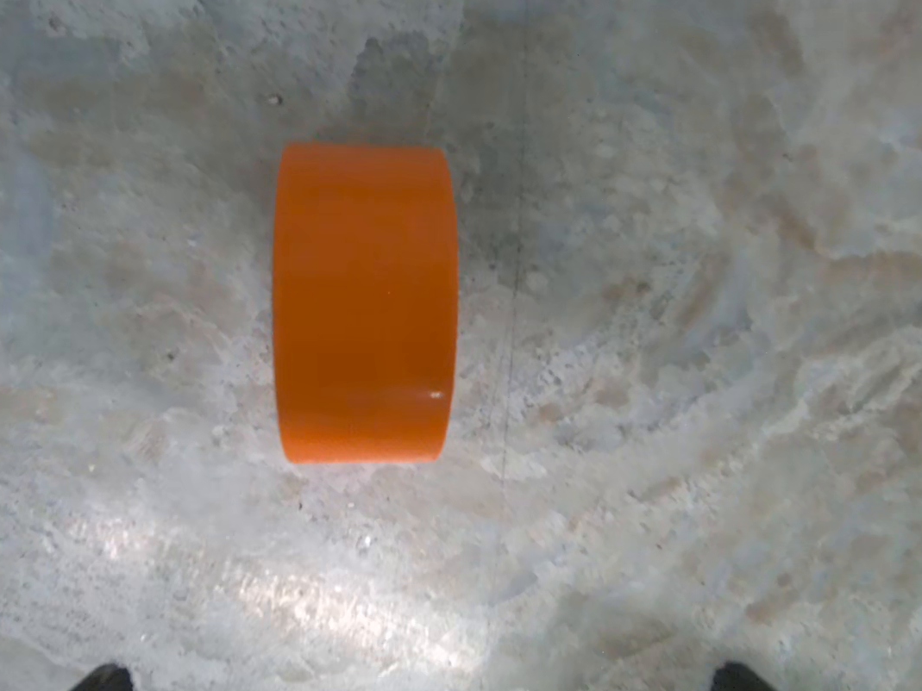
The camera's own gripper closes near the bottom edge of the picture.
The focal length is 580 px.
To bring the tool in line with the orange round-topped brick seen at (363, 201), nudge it left.
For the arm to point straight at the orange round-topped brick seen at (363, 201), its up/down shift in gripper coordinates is 6.4 centimetres up.
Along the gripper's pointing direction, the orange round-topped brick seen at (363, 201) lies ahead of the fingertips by 4.2 centimetres.
